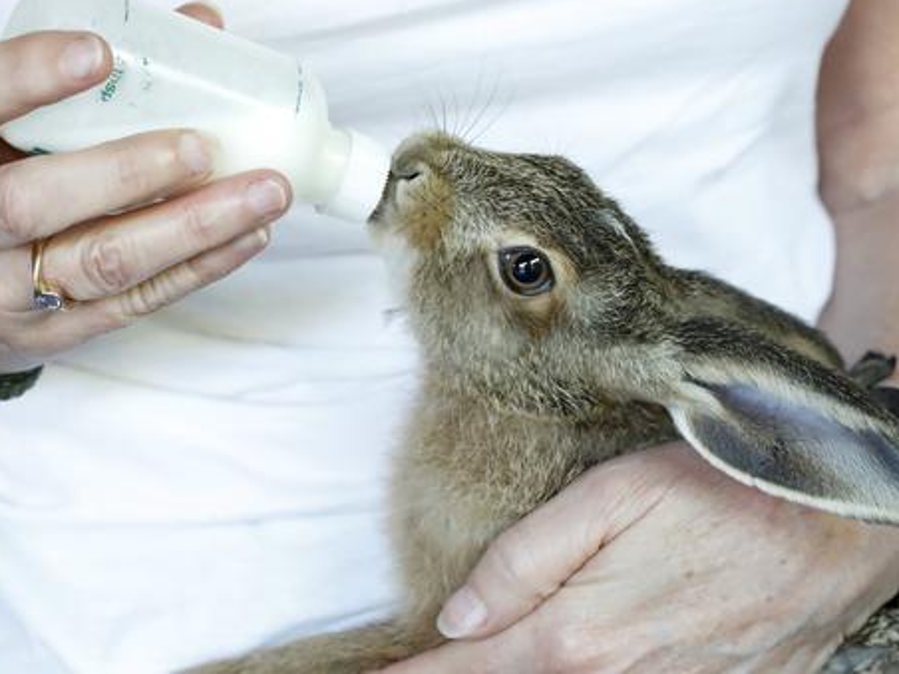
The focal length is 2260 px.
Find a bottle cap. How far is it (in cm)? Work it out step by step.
Pixel: (360, 179)
Endpoints: (349, 219), (372, 140)
Size in the image = √((372 − 349)² + (219 − 140)²) = 82 px
Actual size ≈ 2.4 cm
Depth = focal length × actual size ÷ size in the image = 2260 × 2.4 ÷ 82 = 66.1 cm
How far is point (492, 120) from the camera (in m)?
0.761
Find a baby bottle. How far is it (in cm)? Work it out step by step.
Pixel: (195, 98)
Endpoints: (8, 22), (386, 173)
Size in the image = √((386 − 8)² + (173 − 22)²) = 407 px
Actual size ≈ 11.0 cm
Depth = focal length × actual size ÷ size in the image = 2260 × 11.0 ÷ 407 = 61.1 cm
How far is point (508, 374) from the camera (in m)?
0.717
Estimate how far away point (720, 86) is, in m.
0.787
